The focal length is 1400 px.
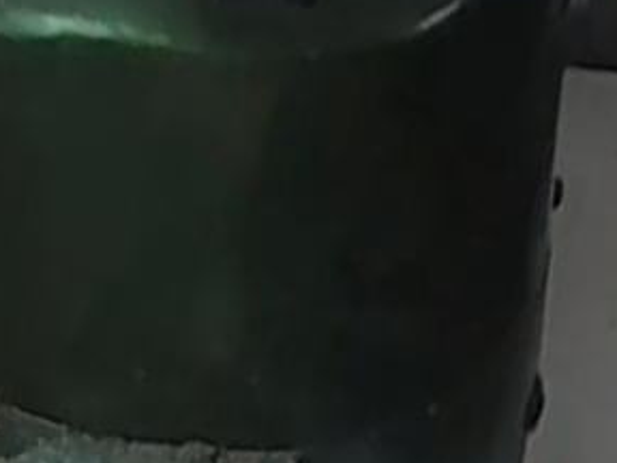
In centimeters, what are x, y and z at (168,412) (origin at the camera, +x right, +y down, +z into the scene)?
(-3.8, 4.9, 37.7)

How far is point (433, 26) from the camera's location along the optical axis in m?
0.317

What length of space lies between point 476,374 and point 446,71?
0.324 ft

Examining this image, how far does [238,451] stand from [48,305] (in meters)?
0.065

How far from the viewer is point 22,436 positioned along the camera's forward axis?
1.263 feet

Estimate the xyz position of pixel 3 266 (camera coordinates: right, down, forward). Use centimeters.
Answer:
(-8.2, 0.9, 37.2)

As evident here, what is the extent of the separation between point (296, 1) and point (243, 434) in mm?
123

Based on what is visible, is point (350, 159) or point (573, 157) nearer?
point (350, 159)

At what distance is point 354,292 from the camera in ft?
1.166

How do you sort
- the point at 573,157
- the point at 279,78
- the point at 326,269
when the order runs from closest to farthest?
the point at 279,78, the point at 326,269, the point at 573,157

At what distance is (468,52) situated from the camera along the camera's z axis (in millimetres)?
326

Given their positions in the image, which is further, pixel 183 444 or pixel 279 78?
pixel 183 444

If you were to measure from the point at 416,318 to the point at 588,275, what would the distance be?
12.77 inches

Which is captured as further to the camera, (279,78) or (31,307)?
(31,307)

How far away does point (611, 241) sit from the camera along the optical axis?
0.694 meters

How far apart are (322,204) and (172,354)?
0.063m

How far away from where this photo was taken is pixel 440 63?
1.064ft

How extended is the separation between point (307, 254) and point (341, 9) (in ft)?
0.198

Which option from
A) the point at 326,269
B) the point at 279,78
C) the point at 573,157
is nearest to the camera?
the point at 279,78

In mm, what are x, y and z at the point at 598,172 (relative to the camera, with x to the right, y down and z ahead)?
(150, -30, 732)

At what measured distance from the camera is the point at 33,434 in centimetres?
38.7

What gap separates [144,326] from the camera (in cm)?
36.2

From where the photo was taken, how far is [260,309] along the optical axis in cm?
35.7
